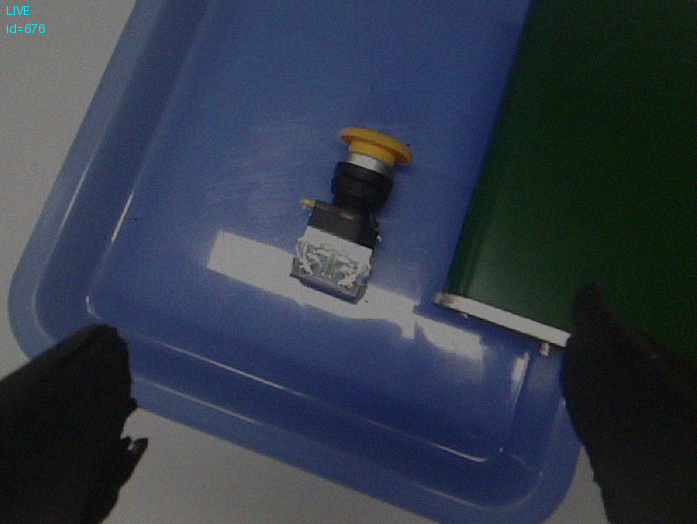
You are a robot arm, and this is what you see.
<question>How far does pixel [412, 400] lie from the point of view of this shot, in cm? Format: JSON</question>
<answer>{"answer_cm": 30.4}</answer>
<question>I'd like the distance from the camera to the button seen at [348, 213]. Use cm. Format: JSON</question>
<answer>{"answer_cm": 28.6}</answer>
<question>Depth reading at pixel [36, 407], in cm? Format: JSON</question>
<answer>{"answer_cm": 7.5}</answer>
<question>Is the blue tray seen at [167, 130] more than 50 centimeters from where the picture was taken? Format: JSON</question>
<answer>{"answer": false}</answer>
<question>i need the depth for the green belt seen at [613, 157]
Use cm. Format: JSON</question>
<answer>{"answer_cm": 25.1}</answer>
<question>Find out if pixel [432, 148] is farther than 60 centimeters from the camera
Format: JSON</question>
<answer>{"answer": false}</answer>
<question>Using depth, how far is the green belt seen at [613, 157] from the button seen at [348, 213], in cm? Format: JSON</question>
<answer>{"answer_cm": 11.4}</answer>
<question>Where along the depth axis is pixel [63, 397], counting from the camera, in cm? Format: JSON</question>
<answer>{"answer_cm": 8.1}</answer>
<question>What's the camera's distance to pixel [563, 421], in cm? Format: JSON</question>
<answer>{"answer_cm": 27.8}</answer>
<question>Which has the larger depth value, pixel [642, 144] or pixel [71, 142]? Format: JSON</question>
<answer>{"answer": "pixel [71, 142]"}</answer>
